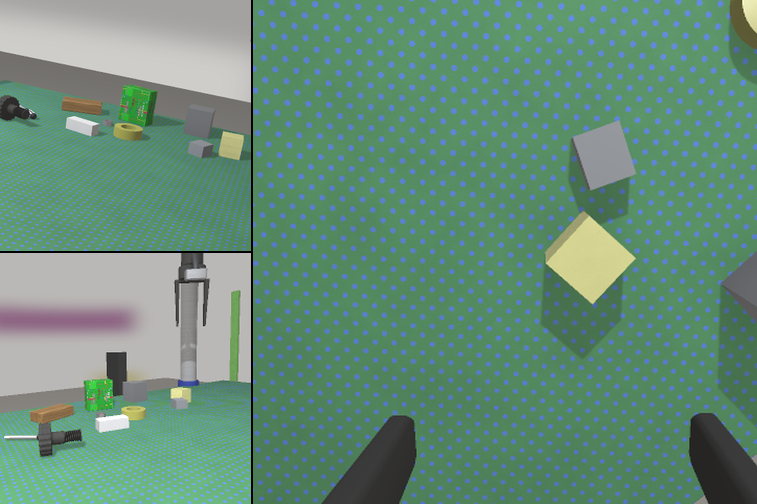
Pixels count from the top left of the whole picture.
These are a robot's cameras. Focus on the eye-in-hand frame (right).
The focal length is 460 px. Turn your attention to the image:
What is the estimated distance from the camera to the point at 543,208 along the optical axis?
32.3 centimetres

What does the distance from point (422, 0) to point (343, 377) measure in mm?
270

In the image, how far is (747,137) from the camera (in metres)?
0.303

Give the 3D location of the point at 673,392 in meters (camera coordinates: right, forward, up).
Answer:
(0.128, 0.340, -0.107)

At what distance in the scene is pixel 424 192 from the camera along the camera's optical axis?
32.8 cm

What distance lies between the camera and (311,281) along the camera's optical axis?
1.133 ft

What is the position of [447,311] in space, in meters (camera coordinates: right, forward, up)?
(-0.041, 0.342, -0.043)

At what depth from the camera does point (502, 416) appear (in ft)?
1.159

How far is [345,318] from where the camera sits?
1.143 feet

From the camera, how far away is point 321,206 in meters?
0.335

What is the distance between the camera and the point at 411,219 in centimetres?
33.2

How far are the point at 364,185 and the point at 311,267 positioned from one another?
7.1cm

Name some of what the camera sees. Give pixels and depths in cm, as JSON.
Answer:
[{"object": "block", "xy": [603, 155], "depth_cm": 29.2}]

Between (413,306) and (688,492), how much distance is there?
0.259m
